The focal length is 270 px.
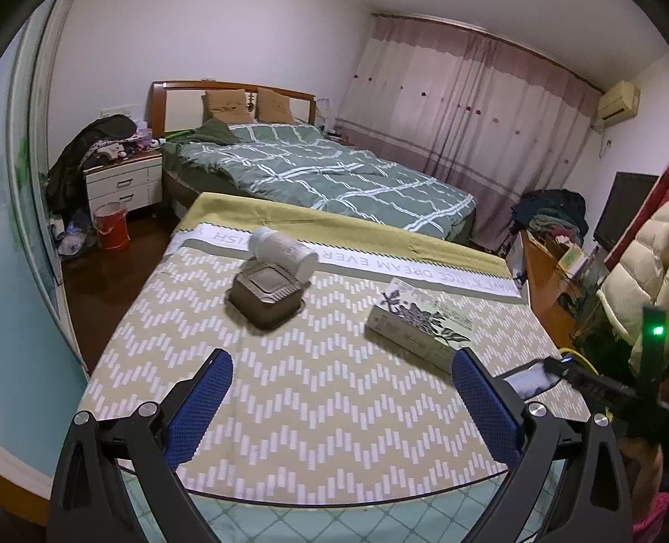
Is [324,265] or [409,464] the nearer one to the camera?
[409,464]

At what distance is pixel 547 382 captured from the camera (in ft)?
0.666

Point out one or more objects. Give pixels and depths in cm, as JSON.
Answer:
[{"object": "jar", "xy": [282, 252], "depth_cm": 30.7}, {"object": "brown tub", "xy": [267, 296], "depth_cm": 25.7}, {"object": "bed", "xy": [323, 182], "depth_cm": 124.4}, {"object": "box", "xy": [418, 322], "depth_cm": 27.7}]

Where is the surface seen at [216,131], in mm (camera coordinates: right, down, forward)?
(-854, -1021, 1641)

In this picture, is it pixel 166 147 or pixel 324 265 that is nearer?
pixel 324 265

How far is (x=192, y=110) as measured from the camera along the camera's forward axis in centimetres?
174.7

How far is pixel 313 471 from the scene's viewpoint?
15.7 centimetres

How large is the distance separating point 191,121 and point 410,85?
2569 millimetres

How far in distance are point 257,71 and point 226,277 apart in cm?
273.6

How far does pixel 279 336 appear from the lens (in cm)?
25.9

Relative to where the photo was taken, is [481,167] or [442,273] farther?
[481,167]

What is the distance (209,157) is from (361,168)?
0.969m

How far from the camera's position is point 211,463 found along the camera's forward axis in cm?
14.1

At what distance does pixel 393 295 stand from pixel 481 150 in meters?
3.123

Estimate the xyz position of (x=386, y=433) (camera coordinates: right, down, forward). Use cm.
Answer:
(4.3, 13.7, 19.6)

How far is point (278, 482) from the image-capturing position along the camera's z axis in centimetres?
14.4

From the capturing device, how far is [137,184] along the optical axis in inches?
56.55

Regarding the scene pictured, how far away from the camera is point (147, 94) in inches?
54.74
